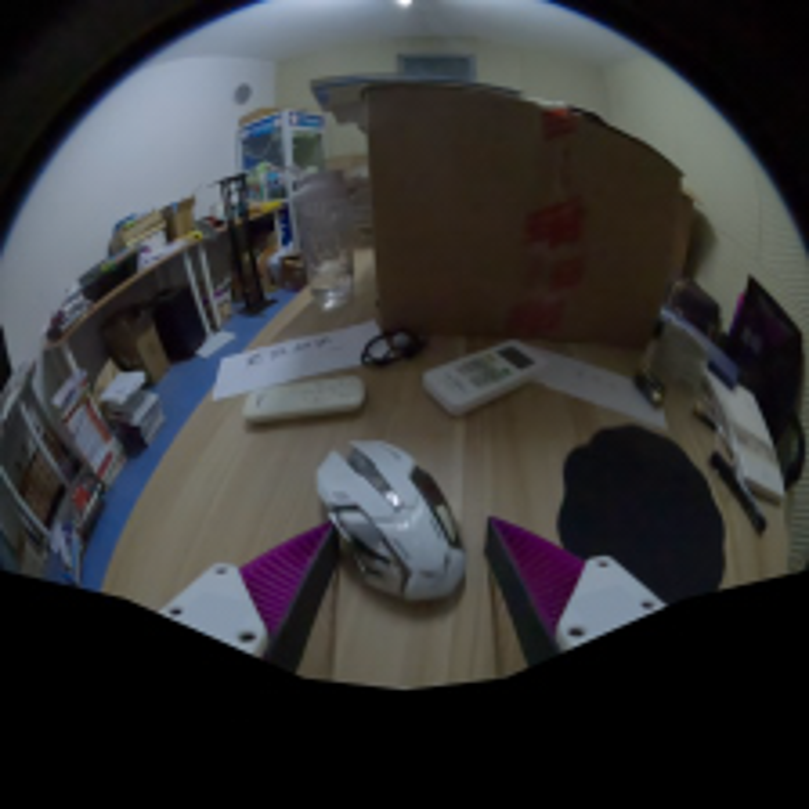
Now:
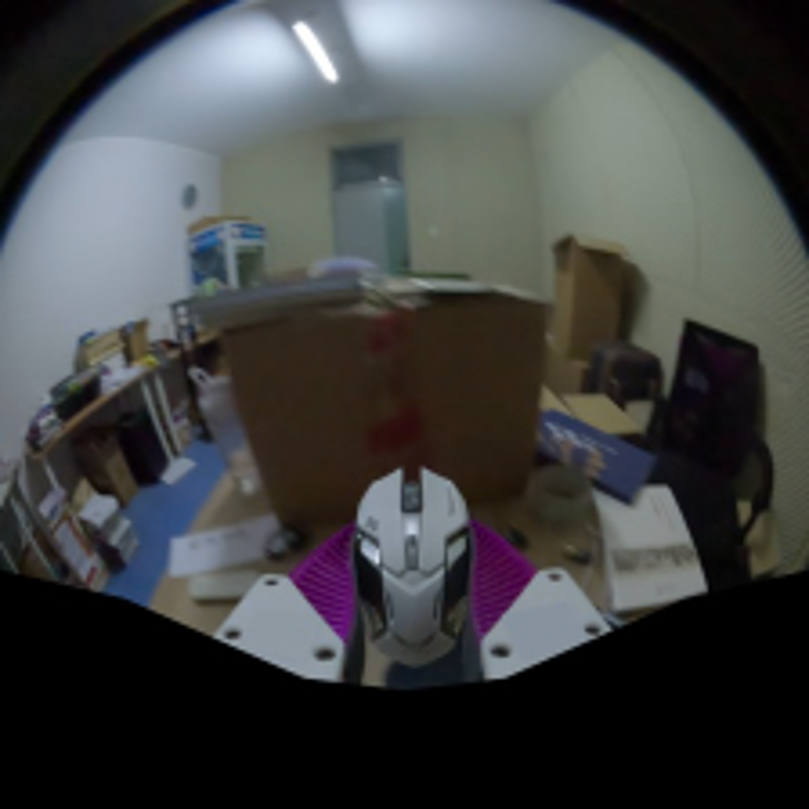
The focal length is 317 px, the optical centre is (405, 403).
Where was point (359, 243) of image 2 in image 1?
hidden
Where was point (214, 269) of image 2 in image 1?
[268, 153]
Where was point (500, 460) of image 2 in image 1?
[638, 297]
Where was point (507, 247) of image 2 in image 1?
hidden
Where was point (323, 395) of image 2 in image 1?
[488, 161]
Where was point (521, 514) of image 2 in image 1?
[649, 366]
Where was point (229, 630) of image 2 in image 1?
on the gripper
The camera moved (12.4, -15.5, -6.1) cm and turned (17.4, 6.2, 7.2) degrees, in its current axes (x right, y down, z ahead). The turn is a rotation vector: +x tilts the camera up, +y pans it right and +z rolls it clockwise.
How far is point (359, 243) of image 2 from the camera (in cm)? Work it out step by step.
In image 1: hidden, so can't triangulate
Depth by eye: about 329.6 cm
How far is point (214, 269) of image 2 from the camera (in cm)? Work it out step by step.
In image 1: (268, 153)
Lens distortion: too large to triangulate
Depth by eye: about 266.7 cm
